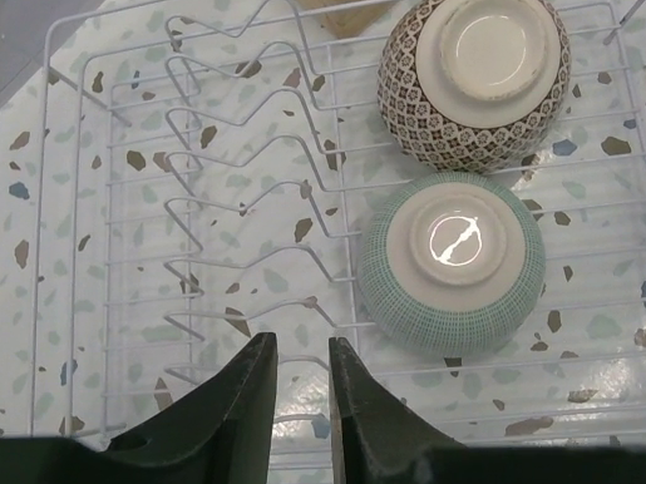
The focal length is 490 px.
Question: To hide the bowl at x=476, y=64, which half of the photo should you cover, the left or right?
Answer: Right.

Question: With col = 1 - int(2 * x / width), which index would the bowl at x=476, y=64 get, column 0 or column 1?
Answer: Column 0.

